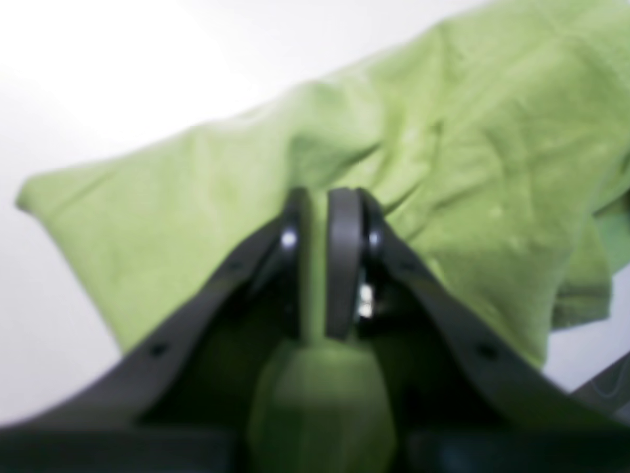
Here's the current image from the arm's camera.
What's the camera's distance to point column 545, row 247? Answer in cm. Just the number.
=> 10.9
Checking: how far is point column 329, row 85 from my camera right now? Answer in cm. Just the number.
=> 12.3
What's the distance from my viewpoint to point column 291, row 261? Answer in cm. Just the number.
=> 9.7
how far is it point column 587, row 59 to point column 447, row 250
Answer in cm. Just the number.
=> 6.9
